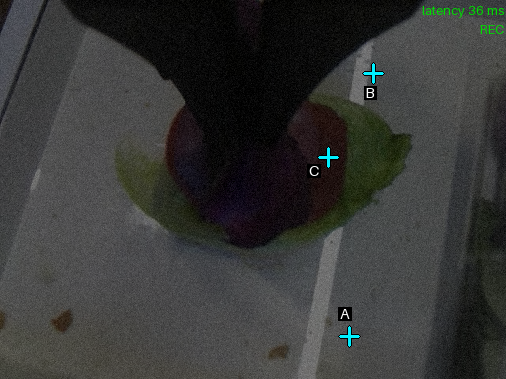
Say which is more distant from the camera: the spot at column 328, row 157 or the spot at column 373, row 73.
The spot at column 373, row 73 sits farther back.
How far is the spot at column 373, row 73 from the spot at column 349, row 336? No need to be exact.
136 millimetres or so.
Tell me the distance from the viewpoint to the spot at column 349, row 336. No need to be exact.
About 183 millimetres.
